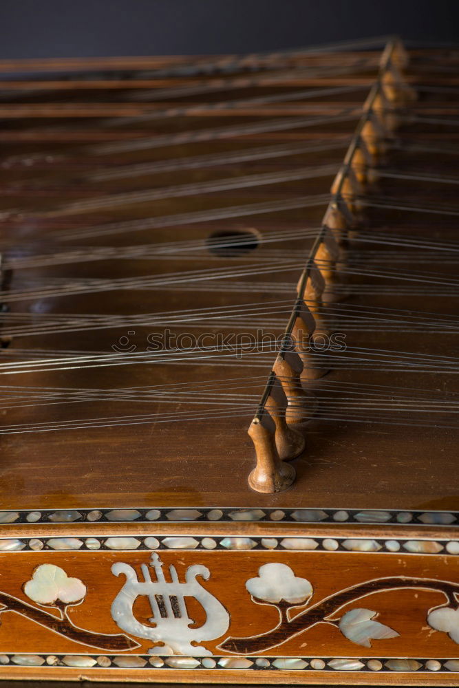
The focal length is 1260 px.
What's the straight distance from the inlaid leaf seen at (364, 627) over to the carved wooden peg seen at (283, 430)? I need it in cm. Format: JSON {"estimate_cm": 11.0}
checking depth order, the round sound hole seen at (232, 242) or the inlaid leaf seen at (364, 627) nearer the camera? Format: JSON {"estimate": "inlaid leaf"}
What's the z-distance of the carved wooden peg seen at (283, 430) from the camera? I need it in cm. Format: JSON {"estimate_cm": 62.8}
farther from camera: the white flower inlay seen at (279, 585) than point (303, 95)? Format: JSON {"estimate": false}
